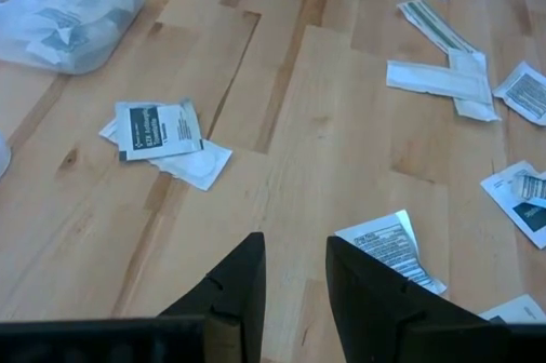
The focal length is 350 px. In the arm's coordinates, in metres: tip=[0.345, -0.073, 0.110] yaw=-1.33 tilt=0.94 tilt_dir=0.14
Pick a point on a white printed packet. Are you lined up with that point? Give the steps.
White printed packet: pixel (532, 95)
Going straight down, the gripper lands at: (261, 323)
Offset right in the image ≈ 0.232 m
Offset up in the image ≈ 0.188 m
Image right, in the arm's axes = (cos(yaw), sin(yaw)) = (cos(-1.33), sin(-1.33)) = (0.238, -0.971)
Image up, in the arm's axes = (-sin(yaw), cos(yaw)) = (0.971, 0.238)
Move = offset right × image right + offset up × image up = 0.232 × (0.238, -0.971) + 0.188 × (0.971, 0.238) = (0.238, -0.181) m
Target = tip + move = (0.345, -0.073) + (0.238, -0.181) = (0.583, -0.254) m
Length of the move = √(0.238² + (-0.181)²) = 0.299 m
Lined up (within 0.02 m)? 0.299 ≥ 0.02, so no
